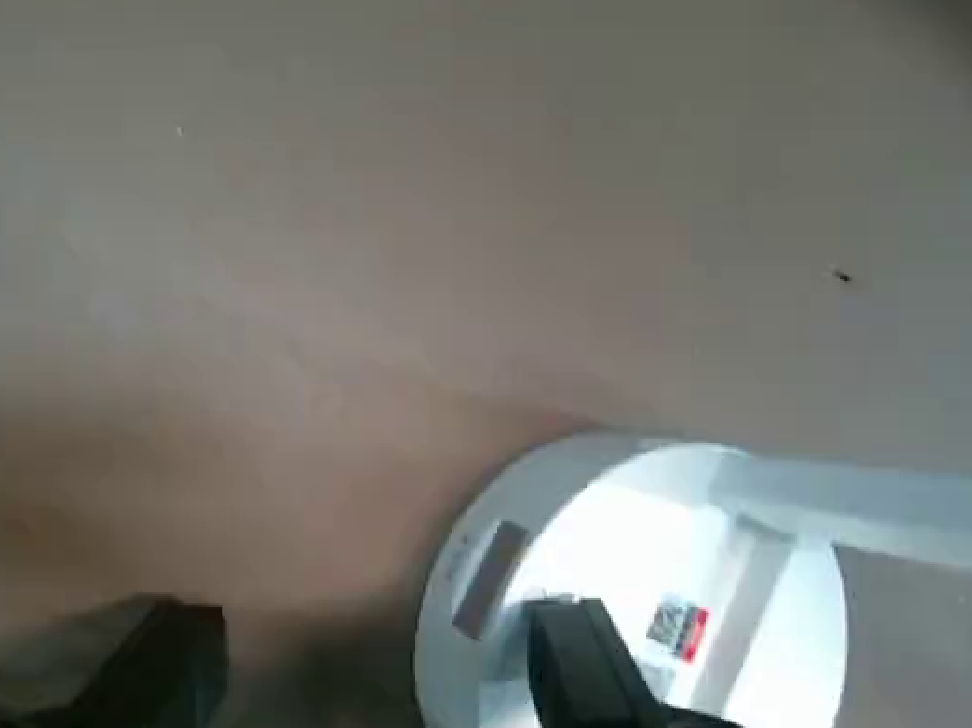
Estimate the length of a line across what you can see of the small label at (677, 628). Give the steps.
Physical span ≈ 1.4 cm
Opposite edges: (667, 652), (689, 601)
Apparent span = sqrt((689 - 667)^2 + (652 - 601)^2) = 56 px
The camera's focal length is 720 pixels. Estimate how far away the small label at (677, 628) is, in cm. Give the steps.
Distance from the camera = focal length * physical span / apparent span = 720 * 1.4 / 56 = 18.0 cm
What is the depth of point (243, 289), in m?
0.168
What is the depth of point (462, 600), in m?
0.170
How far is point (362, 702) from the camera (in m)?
0.182
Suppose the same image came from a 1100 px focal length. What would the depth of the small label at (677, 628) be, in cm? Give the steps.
Distance from the camera = focal length * physical span / apparent span = 1100 * 1.4 / 56 = 27.5 cm
